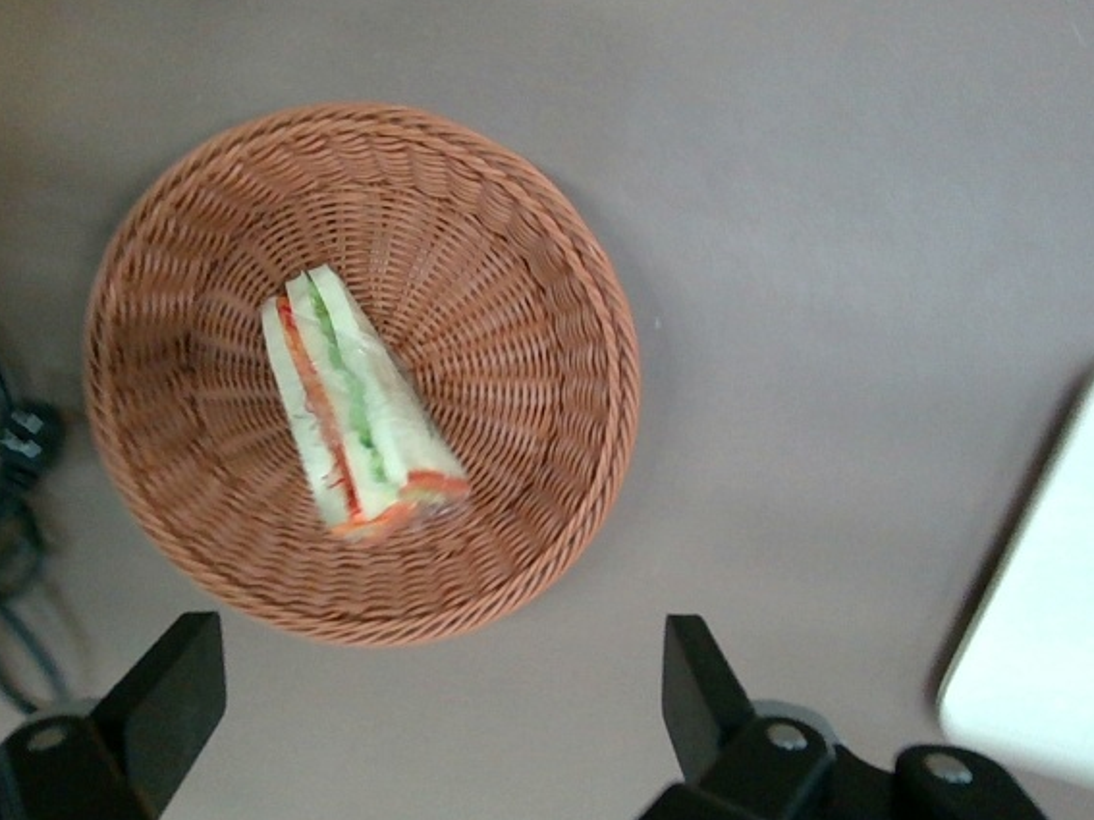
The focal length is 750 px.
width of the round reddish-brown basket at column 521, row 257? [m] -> About 0.290 m.
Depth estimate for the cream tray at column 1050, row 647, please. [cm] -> About 46.9 cm.
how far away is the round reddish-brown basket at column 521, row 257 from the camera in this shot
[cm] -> About 41.2 cm.
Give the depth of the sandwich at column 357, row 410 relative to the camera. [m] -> About 0.350 m.
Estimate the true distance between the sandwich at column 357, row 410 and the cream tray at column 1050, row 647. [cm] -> About 45.6 cm.
